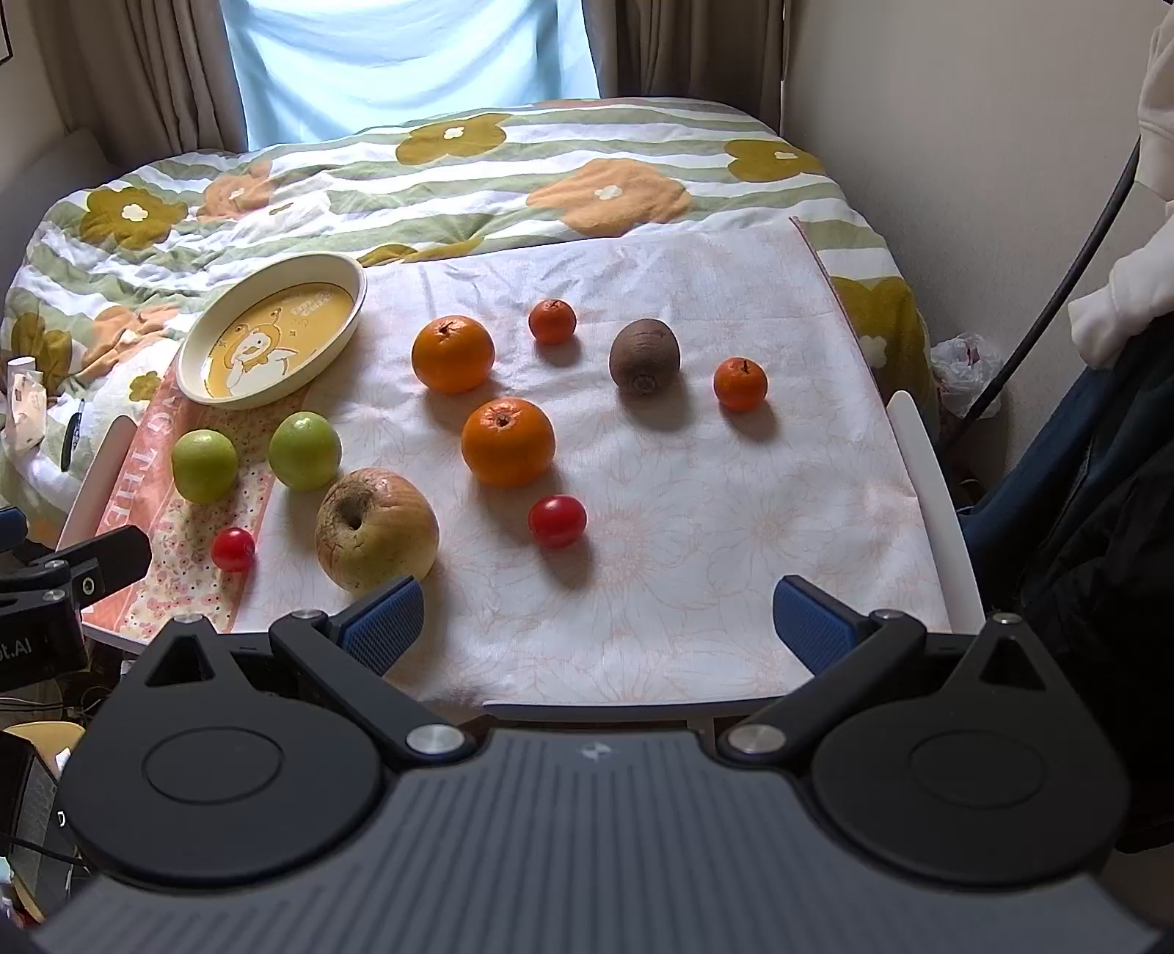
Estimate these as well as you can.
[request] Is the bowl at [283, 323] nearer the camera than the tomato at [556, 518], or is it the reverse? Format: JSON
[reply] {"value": "tomato"}
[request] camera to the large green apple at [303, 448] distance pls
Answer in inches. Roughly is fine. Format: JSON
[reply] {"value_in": 13}
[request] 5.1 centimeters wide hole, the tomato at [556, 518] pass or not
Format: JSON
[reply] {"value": true}
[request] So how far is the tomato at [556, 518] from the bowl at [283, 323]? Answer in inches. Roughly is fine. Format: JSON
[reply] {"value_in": 14}
